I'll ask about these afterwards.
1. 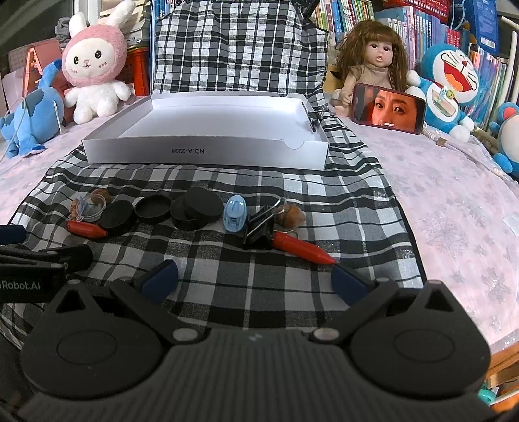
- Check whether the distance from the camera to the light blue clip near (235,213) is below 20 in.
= yes
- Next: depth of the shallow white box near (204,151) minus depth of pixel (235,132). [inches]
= -3.0
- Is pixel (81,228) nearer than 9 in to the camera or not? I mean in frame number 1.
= yes
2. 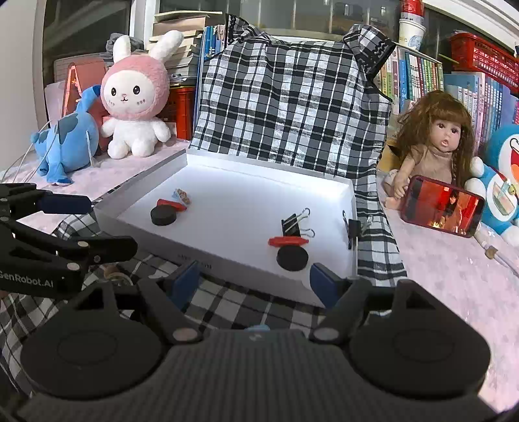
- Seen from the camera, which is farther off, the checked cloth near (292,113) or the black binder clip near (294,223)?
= checked cloth
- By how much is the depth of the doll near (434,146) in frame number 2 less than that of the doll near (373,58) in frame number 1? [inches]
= 2.2
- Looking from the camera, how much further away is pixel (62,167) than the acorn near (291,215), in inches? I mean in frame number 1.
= 2.2
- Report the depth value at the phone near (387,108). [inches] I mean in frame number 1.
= 15.5
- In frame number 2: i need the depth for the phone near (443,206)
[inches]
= 12.3
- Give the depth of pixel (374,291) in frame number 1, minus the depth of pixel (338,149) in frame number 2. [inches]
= -14.6
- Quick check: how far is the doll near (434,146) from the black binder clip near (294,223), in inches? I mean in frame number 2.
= 12.0
